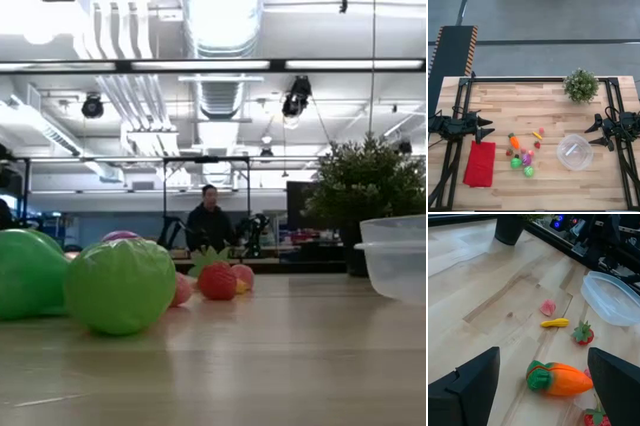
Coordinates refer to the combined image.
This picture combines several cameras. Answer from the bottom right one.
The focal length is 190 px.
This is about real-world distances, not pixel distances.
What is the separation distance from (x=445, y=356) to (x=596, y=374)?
0.195 m

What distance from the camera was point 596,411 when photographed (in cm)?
25.3

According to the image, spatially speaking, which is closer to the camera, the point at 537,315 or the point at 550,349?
the point at 550,349

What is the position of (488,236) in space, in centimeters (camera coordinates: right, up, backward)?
(-12.8, 23.4, -52.8)

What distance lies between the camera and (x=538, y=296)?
412 millimetres

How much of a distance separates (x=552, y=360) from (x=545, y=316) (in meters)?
0.103

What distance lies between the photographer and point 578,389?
242mm

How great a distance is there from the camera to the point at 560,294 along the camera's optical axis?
45.8 centimetres

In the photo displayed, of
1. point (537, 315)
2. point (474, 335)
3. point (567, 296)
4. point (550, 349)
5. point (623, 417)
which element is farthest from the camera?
point (567, 296)

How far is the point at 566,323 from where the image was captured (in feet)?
1.210

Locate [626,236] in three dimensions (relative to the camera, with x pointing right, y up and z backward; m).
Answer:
(0.248, 0.224, -0.517)

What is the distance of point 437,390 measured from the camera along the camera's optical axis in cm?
5.8

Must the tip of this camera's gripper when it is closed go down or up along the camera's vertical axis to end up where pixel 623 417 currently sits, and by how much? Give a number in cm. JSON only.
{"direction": "down", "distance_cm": 1.8}

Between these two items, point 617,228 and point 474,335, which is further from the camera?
point 617,228

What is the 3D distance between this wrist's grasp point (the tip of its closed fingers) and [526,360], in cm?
17.1

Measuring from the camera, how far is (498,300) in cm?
34.4

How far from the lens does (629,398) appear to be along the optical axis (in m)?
0.071

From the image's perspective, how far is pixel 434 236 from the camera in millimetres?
409

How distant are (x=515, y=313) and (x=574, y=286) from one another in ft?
0.822

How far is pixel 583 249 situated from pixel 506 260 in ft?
1.226

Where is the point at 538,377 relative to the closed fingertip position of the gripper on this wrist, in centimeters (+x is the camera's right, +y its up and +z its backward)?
(-0.1, -4.7, -11.2)

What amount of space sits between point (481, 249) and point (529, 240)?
0.237 meters

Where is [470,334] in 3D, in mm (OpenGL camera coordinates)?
(-90, -21, -268)

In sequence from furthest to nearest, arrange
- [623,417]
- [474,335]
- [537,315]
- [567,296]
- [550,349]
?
[567,296] > [537,315] > [550,349] > [474,335] > [623,417]

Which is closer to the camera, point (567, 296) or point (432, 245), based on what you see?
point (432, 245)

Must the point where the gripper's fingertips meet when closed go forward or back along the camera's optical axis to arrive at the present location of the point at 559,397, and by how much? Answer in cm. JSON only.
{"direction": "forward", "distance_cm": 14.5}

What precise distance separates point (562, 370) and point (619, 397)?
160 mm
